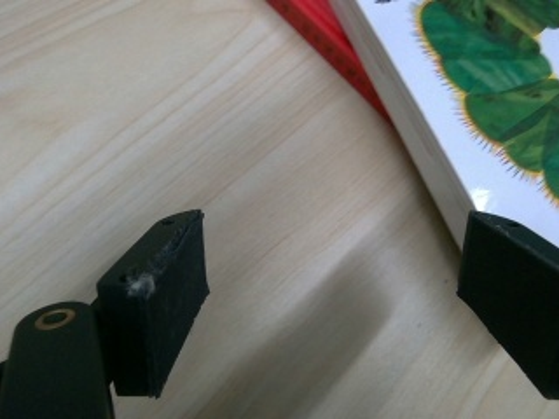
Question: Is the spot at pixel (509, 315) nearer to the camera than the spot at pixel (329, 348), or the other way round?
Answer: The spot at pixel (509, 315)

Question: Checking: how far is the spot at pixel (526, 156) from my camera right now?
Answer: 126 millimetres

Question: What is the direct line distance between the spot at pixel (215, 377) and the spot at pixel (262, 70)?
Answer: 106 millimetres

